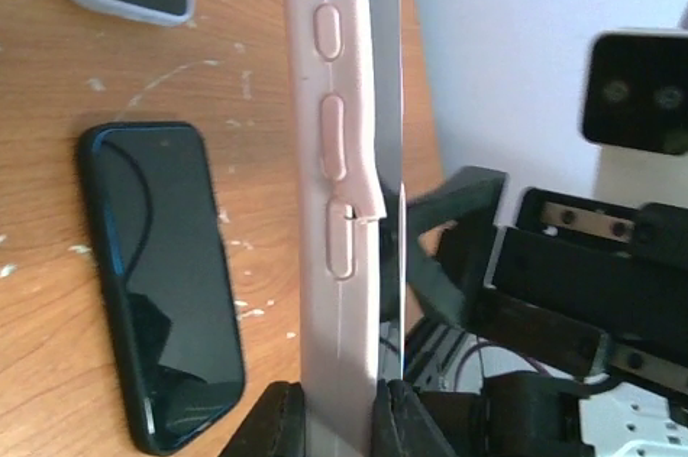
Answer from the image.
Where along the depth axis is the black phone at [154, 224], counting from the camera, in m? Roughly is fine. 0.26
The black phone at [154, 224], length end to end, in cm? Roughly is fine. 15
